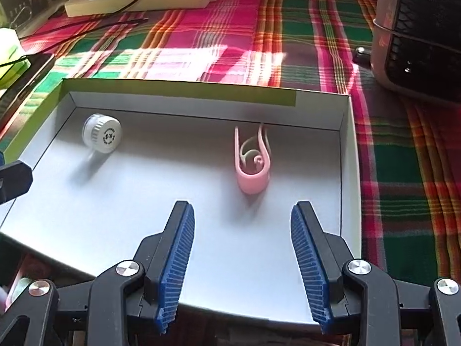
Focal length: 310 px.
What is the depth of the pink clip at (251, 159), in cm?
20.4
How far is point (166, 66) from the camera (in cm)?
29.3
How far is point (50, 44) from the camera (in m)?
0.37
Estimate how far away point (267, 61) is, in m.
0.29
